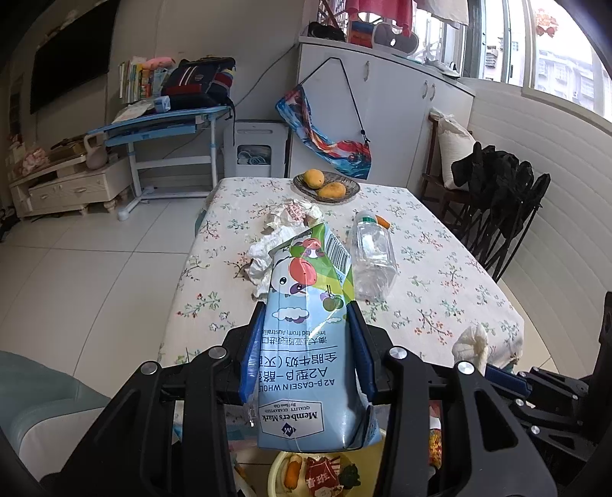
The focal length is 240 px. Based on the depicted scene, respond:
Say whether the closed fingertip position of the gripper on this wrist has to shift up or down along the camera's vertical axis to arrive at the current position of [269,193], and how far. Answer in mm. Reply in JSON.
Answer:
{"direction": "up", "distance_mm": 153}

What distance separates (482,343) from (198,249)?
34.7 centimetres

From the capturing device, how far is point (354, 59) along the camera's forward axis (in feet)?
3.127

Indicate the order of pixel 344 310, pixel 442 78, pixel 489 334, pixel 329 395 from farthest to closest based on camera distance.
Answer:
pixel 442 78 > pixel 489 334 > pixel 344 310 > pixel 329 395

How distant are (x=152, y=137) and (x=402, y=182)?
1.519m

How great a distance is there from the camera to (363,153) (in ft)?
4.113

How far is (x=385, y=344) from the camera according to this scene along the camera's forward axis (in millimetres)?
84

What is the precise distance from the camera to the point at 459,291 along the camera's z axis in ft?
0.986

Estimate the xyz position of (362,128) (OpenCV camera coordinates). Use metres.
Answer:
(0.335, -0.693, 1.210)

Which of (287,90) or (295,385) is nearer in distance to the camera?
(295,385)

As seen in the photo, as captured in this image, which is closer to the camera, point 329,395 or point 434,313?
point 329,395

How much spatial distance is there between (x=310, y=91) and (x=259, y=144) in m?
0.414

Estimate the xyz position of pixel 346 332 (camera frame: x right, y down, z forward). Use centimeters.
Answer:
(1.9, 3.8, 10.2)

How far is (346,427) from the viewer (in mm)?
71

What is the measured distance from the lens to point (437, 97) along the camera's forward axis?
1084 mm

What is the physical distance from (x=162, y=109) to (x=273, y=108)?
710mm

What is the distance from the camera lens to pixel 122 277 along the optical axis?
0.789 m

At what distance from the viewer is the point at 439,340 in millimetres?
228

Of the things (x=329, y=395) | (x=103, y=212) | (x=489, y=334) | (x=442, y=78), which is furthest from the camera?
(x=103, y=212)

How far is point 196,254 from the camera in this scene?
0.310 meters

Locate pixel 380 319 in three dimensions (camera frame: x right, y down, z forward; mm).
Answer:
(88, 82, 257)

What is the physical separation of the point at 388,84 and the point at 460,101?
56.3cm

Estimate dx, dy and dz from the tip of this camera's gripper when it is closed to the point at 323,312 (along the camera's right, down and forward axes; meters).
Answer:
(0.009, -0.004, -0.021)

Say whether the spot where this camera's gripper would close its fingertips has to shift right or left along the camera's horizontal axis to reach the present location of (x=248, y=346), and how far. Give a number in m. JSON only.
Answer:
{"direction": "left", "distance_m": 0.021}

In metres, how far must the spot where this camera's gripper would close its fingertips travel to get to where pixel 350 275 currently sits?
0.035

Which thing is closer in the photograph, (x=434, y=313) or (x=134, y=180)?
(x=434, y=313)

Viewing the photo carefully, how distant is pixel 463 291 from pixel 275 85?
1460mm
